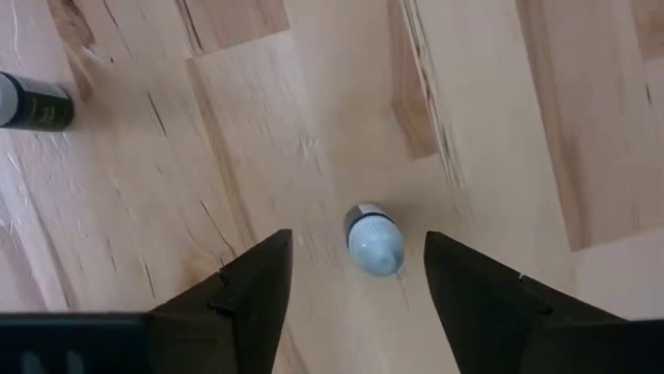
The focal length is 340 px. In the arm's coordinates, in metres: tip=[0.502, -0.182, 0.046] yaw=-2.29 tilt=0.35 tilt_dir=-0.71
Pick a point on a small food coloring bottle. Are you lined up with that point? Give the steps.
Small food coloring bottle: pixel (374, 239)
Going straight down, the gripper lands at: (365, 248)
Offset right in the image ≈ 0.002 m
Offset up in the image ≈ 0.004 m
Image right, in the arm's axes = (cos(yaw), sin(yaw)) = (cos(-2.29), sin(-2.29)) = (-0.659, -0.752)
Image up, in the arm's axes = (-sin(yaw), cos(yaw)) = (0.752, -0.659)
Move = offset right * image right + offset up * image up = 0.002 * (-0.659, -0.752) + 0.004 * (0.752, -0.659) = (0.002, -0.004) m
New position = tip + move = (0.502, -0.182) + (0.002, -0.004) = (0.504, -0.186) m
Distance to move = sqrt(0.002^2 + (-0.004)^2) = 0.004 m
Lined up (within 0.02 m)? 0.004 < 0.02, so yes
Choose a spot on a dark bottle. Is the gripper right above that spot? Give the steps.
Dark bottle: pixel (31, 104)
Going straight down, the gripper lands at: (365, 248)
Offset right in the image ≈ -0.114 m
Offset up in the image ≈ 0.049 m
Image right, in the arm's axes = (cos(yaw), sin(yaw)) = (cos(-2.29), sin(-2.29)) = (-0.659, -0.752)
Image up, in the arm's axes = (-sin(yaw), cos(yaw)) = (0.752, -0.659)
Move = offset right * image right + offset up * image up = -0.114 * (-0.659, -0.752) + 0.049 * (0.752, -0.659) = (0.112, 0.053) m
New position = tip + move = (0.502, -0.182) + (0.112, 0.053) = (0.614, -0.129) m
Distance to move = sqrt(0.112^2 + 0.053^2) = 0.124 m
Lined up (within 0.02 m)? 0.124 >= 0.02, so no
